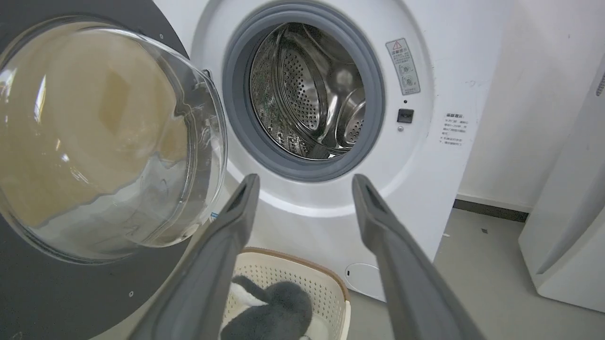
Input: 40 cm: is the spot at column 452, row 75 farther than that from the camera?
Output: No.
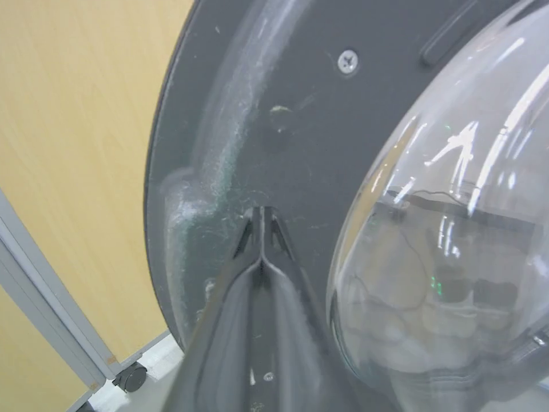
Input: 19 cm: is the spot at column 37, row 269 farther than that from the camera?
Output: Yes.
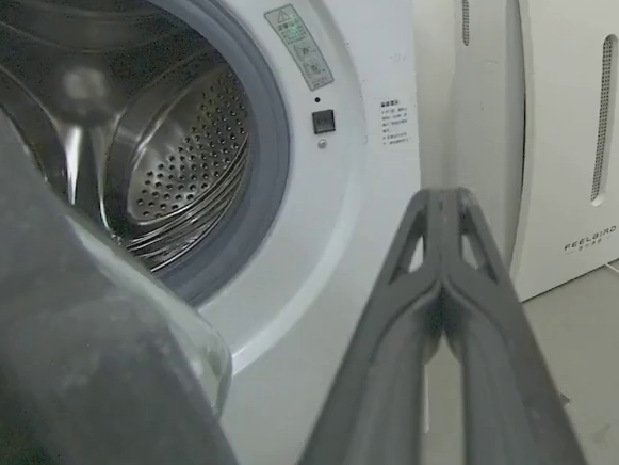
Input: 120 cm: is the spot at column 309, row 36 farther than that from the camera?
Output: No.
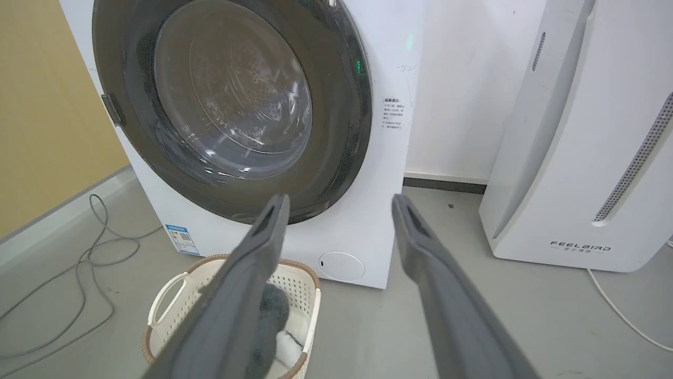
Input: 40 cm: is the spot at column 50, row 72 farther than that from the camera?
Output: Yes.
